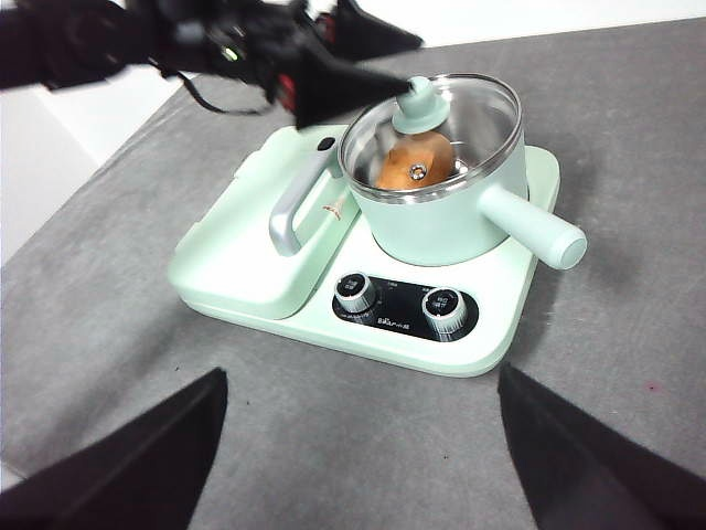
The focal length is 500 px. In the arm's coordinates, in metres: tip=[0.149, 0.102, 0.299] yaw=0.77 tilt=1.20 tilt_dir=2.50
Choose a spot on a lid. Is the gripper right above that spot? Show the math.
Lid: at (468, 110)
Spot straight below the gripper: below the picture
Error right in the picture: about 0.046 m
Error up in the picture: about 0.335 m
Picture right, in the arm's axes = (cos(yaw), sin(yaw)) = (cos(0.77), sin(0.77)) = (0.718, 0.696)
Picture up, in the arm's axes = (-sin(yaw), cos(yaw)) = (-0.696, 0.718)
Move = error right * picture right + error up * picture up = 0.046 * (0.718, 0.696) + 0.335 * (-0.696, 0.718) = (-0.200, 0.273) m
Target = tip + move = (0.149, 0.102) + (-0.200, 0.273) = (-0.051, 0.375) m
Distance to move = sqrt((-0.200)^2 + 0.273^2) = 0.338 m
Lined up (within 0.02 m)? 0.338 >= 0.02, so no
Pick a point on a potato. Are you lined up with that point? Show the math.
Potato: at (418, 163)
Spot straight below the gripper: below the picture
Error right in the picture: about -0.003 m
Error up in the picture: about 0.286 m
Picture right, in the arm's axes = (cos(yaw), sin(yaw)) = (cos(0.77), sin(0.77)) = (0.718, 0.696)
Picture up, in the arm's axes = (-sin(yaw), cos(yaw)) = (-0.696, 0.718)
Move = error right * picture right + error up * picture up = -0.003 * (0.718, 0.696) + 0.286 * (-0.696, 0.718) = (-0.201, 0.203) m
Target = tip + move = (0.149, 0.102) + (-0.201, 0.203) = (-0.052, 0.305) m
Distance to move = sqrt((-0.201)^2 + 0.203^2) = 0.286 m
Lined up (within 0.02 m)? 0.286 >= 0.02, so no
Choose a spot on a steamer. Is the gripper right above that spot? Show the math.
Steamer: at (436, 216)
Spot straight below the gripper: below the picture
Error right in the picture: about 0.001 m
Error up in the picture: about 0.238 m
Picture right, in the arm's axes = (cos(yaw), sin(yaw)) = (cos(0.77), sin(0.77)) = (0.718, 0.696)
Picture up, in the arm's axes = (-sin(yaw), cos(yaw)) = (-0.696, 0.718)
Move = error right * picture right + error up * picture up = 0.001 * (0.718, 0.696) + 0.238 * (-0.696, 0.718) = (-0.165, 0.172) m
Target = tip + move = (0.149, 0.102) + (-0.165, 0.172) = (-0.016, 0.274) m
Distance to move = sqrt((-0.165)^2 + 0.172^2) = 0.238 m
Lined up (within 0.02 m)? 0.238 >= 0.02, so no
